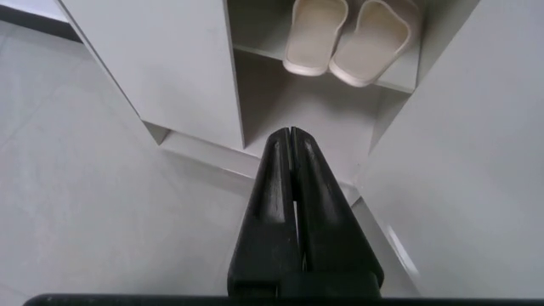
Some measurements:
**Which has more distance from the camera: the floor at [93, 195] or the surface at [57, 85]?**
The surface at [57, 85] sits farther back.

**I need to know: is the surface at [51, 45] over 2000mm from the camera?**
No.

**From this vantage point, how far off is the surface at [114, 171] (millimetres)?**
I'd say 830mm.

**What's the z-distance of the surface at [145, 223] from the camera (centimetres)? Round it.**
About 76cm.

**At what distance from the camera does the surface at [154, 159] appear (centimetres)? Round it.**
83cm from the camera.

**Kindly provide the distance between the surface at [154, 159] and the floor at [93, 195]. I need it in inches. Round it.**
Roughly 8in in a straight line.

